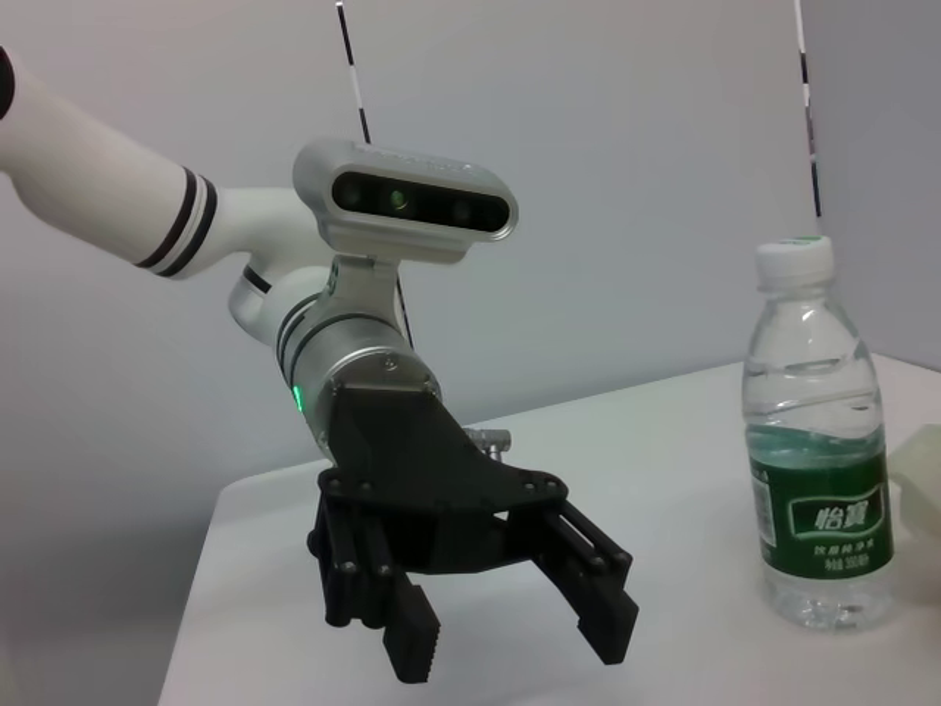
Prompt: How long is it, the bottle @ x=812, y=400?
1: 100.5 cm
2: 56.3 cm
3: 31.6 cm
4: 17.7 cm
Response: 4

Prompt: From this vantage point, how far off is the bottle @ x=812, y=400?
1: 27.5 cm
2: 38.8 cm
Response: 2

